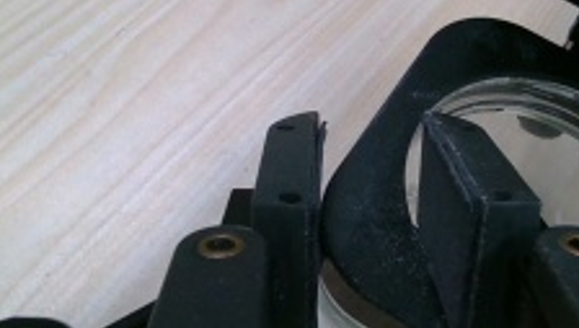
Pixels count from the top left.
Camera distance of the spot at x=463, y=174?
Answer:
0.085 meters
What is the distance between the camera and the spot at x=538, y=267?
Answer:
0.070 meters
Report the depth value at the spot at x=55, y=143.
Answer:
0.196 meters
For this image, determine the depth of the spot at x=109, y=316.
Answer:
0.169 meters
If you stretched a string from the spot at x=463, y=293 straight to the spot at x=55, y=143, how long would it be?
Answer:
0.158 meters
